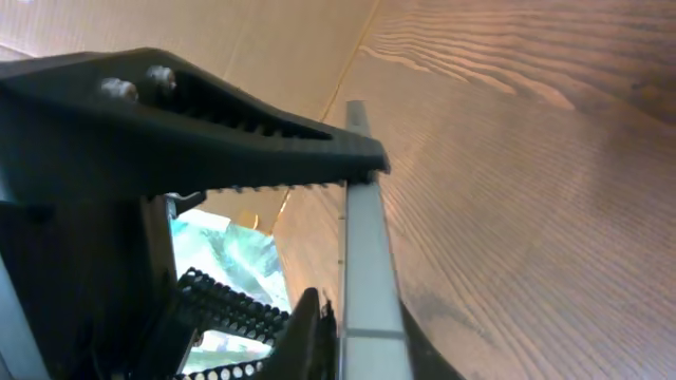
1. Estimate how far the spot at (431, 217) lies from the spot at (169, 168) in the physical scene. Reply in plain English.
Looks like 33.3 centimeters.
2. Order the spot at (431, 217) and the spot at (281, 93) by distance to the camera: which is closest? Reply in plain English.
The closer one is the spot at (431, 217).
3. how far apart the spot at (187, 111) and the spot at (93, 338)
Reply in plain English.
Best guess: 6.7 centimeters.
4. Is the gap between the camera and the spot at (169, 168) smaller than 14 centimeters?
yep
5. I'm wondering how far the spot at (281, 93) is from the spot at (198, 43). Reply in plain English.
It's about 17.8 centimeters.
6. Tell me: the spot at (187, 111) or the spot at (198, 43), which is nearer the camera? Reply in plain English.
The spot at (187, 111), I think.
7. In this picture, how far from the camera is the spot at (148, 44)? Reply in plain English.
Roughly 61.1 centimeters.
